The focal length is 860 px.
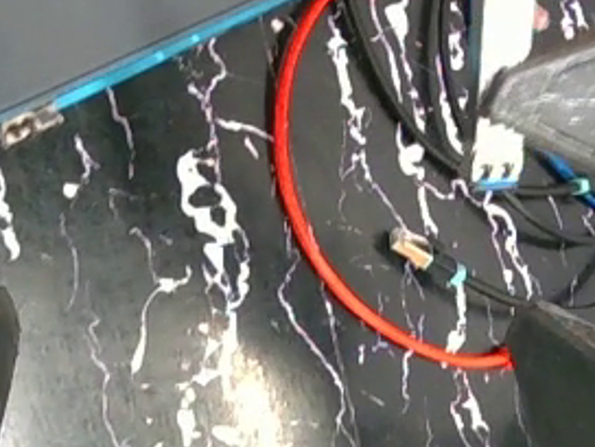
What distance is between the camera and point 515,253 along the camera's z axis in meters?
0.492

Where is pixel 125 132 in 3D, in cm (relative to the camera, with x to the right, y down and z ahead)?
(-7.4, -3.9, 36.4)

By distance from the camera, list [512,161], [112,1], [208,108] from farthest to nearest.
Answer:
[208,108] → [112,1] → [512,161]

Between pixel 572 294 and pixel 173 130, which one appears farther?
pixel 572 294

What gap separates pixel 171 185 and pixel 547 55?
19.6 centimetres

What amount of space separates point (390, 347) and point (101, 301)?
15.4cm

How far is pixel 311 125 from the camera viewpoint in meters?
0.421

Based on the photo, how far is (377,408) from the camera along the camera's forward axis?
42.2 centimetres

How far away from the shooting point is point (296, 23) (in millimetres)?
423

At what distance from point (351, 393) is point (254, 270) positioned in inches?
3.09

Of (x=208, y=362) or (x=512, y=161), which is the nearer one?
(x=512, y=161)

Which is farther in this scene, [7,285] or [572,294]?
[572,294]

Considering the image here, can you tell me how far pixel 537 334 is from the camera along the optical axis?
5.56 inches

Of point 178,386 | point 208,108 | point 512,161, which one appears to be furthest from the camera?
point 208,108

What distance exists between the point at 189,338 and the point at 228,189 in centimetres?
7.0

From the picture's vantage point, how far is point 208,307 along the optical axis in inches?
14.83

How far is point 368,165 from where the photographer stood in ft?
1.438

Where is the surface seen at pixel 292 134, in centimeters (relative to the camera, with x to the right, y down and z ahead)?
(-0.3, -4.3, 41.4)

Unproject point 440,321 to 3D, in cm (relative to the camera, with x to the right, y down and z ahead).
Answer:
(7.5, 5.1, 45.2)

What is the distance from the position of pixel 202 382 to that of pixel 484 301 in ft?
0.587

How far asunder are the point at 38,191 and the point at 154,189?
5.1 centimetres

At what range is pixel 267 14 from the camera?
414mm

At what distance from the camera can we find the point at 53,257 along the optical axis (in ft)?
1.117
